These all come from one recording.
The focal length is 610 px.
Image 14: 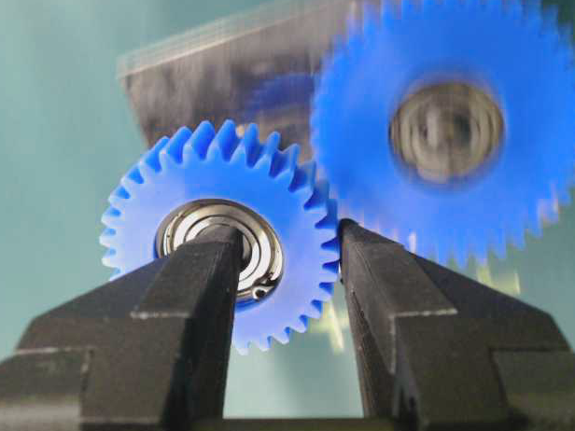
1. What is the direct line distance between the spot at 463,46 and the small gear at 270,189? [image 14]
7.1 centimeters
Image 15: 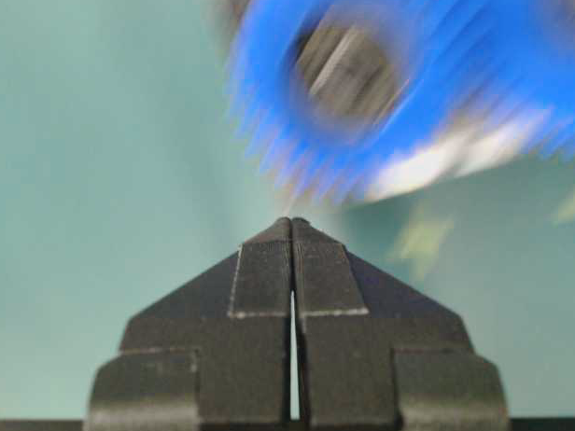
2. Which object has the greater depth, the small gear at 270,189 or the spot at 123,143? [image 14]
the spot at 123,143
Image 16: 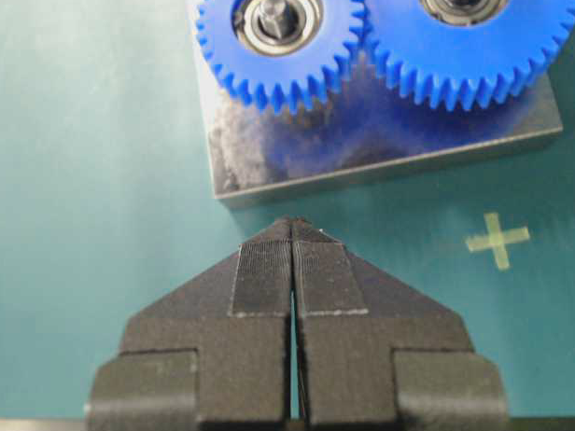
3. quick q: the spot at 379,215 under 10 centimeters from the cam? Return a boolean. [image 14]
false
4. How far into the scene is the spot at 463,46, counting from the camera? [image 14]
17.6 centimeters
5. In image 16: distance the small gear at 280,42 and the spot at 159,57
10.7 centimeters
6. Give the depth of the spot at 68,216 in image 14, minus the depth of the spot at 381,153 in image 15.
10.4 centimeters
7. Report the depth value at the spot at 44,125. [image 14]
26.9 centimeters
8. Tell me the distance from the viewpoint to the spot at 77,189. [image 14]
27.6 centimeters
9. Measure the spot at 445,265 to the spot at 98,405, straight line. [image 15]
20.7 centimeters
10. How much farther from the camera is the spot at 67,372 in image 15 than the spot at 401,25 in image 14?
13.7 centimeters
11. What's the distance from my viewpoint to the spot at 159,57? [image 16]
30.5 centimeters
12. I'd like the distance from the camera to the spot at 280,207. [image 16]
27.8 centimeters
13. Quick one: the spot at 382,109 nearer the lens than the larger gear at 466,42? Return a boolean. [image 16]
false
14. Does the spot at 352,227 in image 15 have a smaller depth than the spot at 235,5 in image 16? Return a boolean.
false
